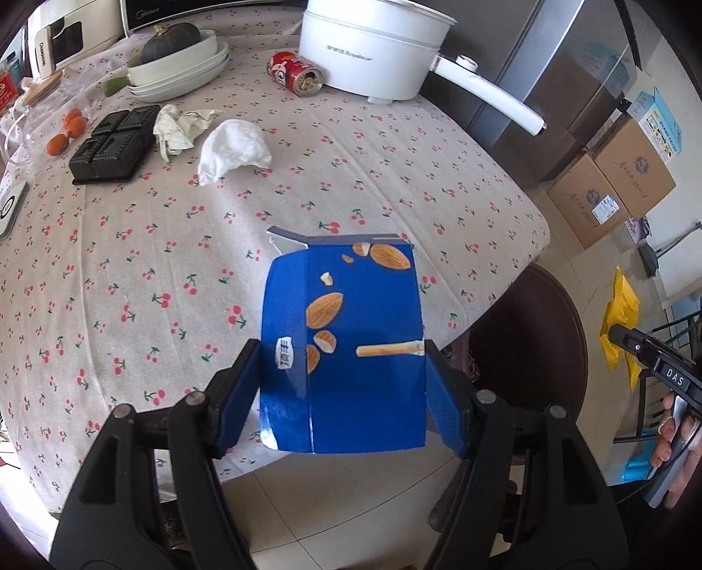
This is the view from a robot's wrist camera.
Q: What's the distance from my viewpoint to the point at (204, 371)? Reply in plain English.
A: Close to 0.16 m.
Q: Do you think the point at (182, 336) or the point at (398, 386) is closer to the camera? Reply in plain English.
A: The point at (398, 386) sits closer.
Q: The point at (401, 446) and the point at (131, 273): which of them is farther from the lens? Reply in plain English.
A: It would be the point at (131, 273).
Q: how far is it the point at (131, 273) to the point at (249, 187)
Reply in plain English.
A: That's roughly 0.13 m.
